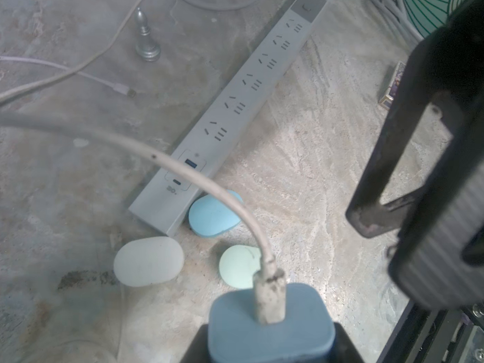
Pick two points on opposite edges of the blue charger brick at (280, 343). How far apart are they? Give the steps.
Actual size ≈ 3.8 cm
Opposite edges: (208, 343), (333, 343)
Size in the image = 333 − 208 = 125 px
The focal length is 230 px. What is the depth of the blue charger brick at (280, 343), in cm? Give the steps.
Depth = focal length × actual size / size in the image = 230 × 3.8 / 125 = 7.0 cm
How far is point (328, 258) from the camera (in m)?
0.286
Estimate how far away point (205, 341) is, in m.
0.080
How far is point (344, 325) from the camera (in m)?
0.267
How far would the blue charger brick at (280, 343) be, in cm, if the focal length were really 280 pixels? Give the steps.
Depth = focal length × actual size / size in the image = 280 × 3.8 / 125 = 8.5 cm
